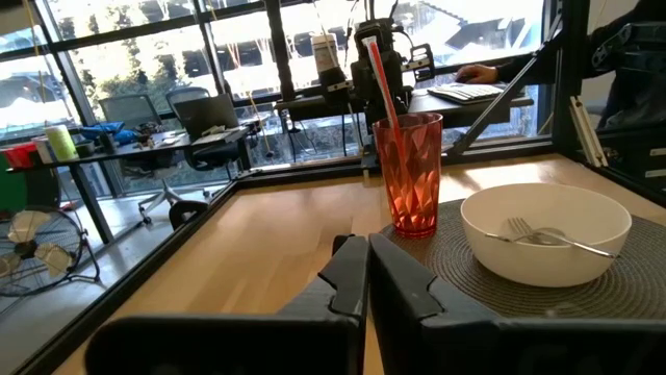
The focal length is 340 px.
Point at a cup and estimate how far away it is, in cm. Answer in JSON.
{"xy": [410, 157], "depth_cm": 43.0}
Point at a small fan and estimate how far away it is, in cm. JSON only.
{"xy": [43, 241], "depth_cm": 231.3}
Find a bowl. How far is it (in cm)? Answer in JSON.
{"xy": [569, 208], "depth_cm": 40.5}
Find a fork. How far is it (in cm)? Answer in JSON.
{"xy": [521, 228], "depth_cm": 43.3}
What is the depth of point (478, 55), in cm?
316.8
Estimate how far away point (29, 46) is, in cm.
328.1
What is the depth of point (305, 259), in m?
0.48
